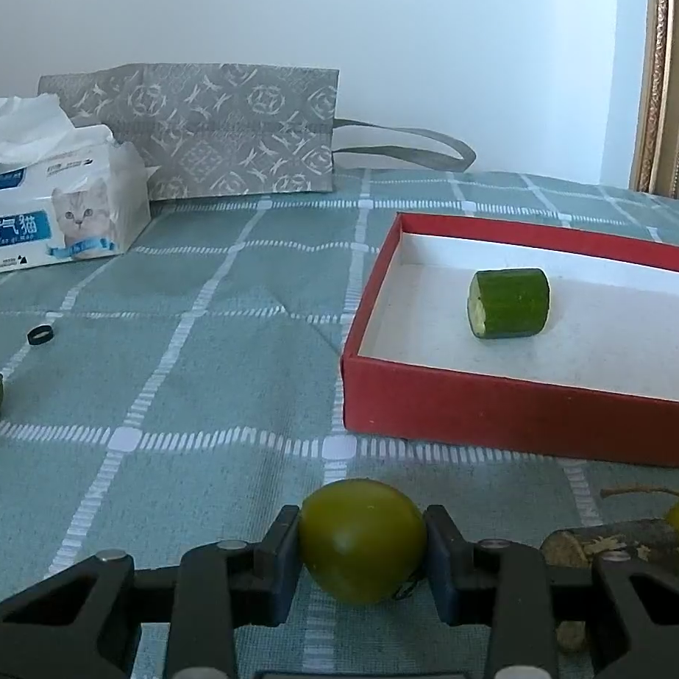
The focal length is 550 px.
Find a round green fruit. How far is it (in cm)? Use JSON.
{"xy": [361, 533], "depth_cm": 12.8}
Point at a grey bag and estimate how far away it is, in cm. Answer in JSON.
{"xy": [214, 128], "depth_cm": 44.4}
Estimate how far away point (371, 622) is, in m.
0.144
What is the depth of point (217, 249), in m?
0.378
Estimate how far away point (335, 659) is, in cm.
13.4
